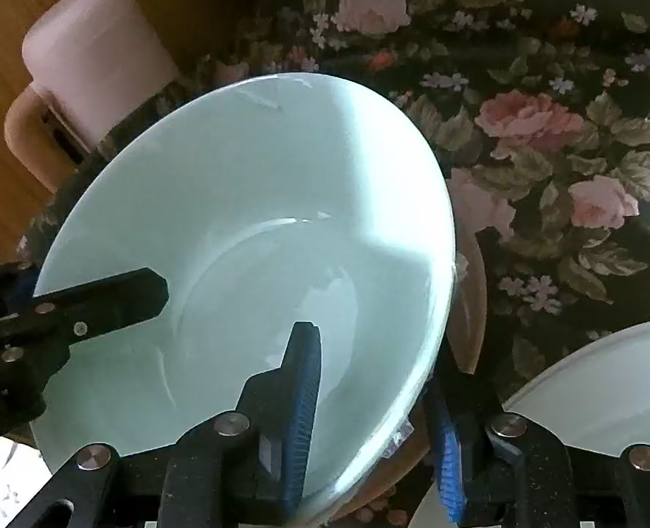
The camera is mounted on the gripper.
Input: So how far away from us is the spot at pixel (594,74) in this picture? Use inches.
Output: Depth: 8.9 inches.
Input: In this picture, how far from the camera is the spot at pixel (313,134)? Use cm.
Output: Depth: 14.6 centimetres.
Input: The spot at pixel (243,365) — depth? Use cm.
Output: The depth is 15.0 centimetres.
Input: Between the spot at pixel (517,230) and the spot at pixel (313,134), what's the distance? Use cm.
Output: Around 10.9 centimetres.
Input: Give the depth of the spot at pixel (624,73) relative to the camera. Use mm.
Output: It's roughly 218 millimetres from the lens.
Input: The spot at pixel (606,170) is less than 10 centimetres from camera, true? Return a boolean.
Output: false
